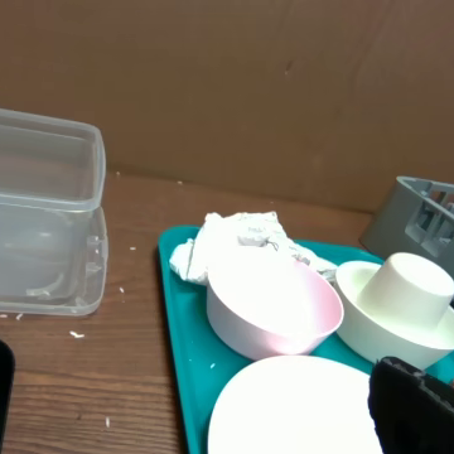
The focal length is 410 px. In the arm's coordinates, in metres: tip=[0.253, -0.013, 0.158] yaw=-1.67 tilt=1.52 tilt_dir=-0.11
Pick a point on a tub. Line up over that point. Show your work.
Tub: pixel (43, 259)
Where the gripper would land: below the picture
Gap right in the picture ≈ -0.081 m
Gap up in the picture ≈ 0.225 m
Picture right, in the arm's axes = (cos(yaw), sin(yaw)) = (cos(-1.67), sin(-1.67)) = (-0.099, -0.995)
Picture up, in the arm's axes = (-sin(yaw), cos(yaw)) = (0.995, -0.099)
Move = gap right × picture right + gap up × picture up = -0.081 × (-0.099, -0.995) + 0.225 × (0.995, -0.099) = (0.232, 0.058) m
Target = tip + move = (0.253, -0.013) + (0.232, 0.058) = (0.485, 0.045) m
Distance to move = √(0.232² + 0.058²) = 0.239 m
Lined up to begin with (within 0.02 m)? 0.239 ≥ 0.02, so no
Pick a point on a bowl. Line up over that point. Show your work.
Bowl: pixel (269, 307)
Where the gripper would land: below the picture
Gap right in the picture ≈ 0.123 m
Gap up in the picture ≈ 0.225 m
Picture right, in the arm's axes = (cos(yaw), sin(yaw)) = (cos(-1.67), sin(-1.67)) = (-0.099, -0.995)
Picture up, in the arm's axes = (-sin(yaw), cos(yaw)) = (0.995, -0.099)
Move = gap right × picture right + gap up × picture up = 0.123 × (-0.099, -0.995) + 0.225 × (0.995, -0.099) = (0.212, -0.145) m
Target = tip + move = (0.253, -0.013) + (0.212, -0.145) = (0.465, -0.158) m
Distance to move = √(0.212² + (-0.145)²) = 0.257 m
Lined up to begin with (within 0.02 m)? 0.257 ≥ 0.02, so no
